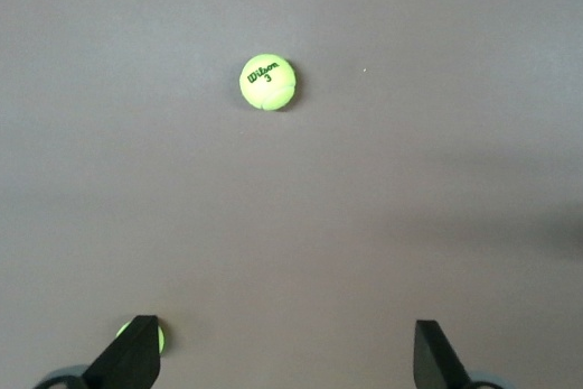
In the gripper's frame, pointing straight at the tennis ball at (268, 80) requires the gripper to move up.
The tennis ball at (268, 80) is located 15.6 inches from the end effector's fingertips.
